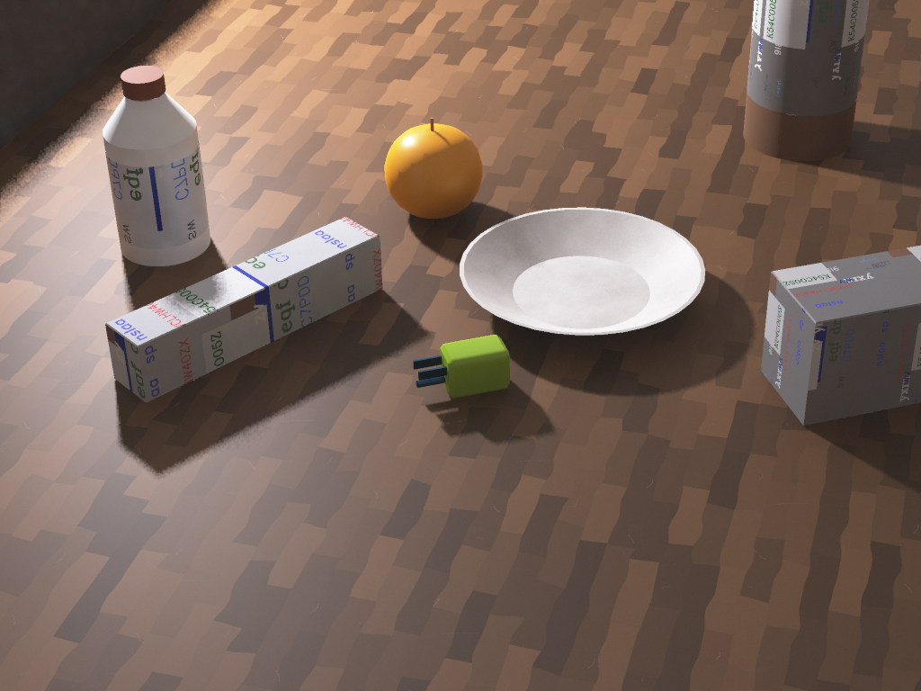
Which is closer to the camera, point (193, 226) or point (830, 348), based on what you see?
point (830, 348)

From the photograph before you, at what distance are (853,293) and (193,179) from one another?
1.562ft

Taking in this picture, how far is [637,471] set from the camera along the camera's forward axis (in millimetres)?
990

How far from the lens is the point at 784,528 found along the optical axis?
943mm

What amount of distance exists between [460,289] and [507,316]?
0.077 metres

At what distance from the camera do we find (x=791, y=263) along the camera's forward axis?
1.187 meters

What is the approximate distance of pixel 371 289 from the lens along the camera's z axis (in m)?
1.160

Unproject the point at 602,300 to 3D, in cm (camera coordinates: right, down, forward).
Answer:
(9.9, -3.1, 114.2)

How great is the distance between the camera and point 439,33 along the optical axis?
154.4 centimetres

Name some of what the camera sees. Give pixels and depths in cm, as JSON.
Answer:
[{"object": "box", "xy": [244, 308], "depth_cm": 108.3}, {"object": "charger", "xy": [468, 367], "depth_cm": 104.2}]

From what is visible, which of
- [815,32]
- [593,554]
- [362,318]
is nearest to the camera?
[593,554]

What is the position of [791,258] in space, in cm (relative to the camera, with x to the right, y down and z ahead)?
(24.1, -6.3, 119.2)

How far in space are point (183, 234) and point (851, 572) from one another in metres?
0.546

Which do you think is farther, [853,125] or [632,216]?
[853,125]

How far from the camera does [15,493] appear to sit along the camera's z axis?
0.985m

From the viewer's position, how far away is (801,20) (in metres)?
1.252

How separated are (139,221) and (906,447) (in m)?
0.556

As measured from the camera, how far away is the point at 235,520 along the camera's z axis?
3.148 feet
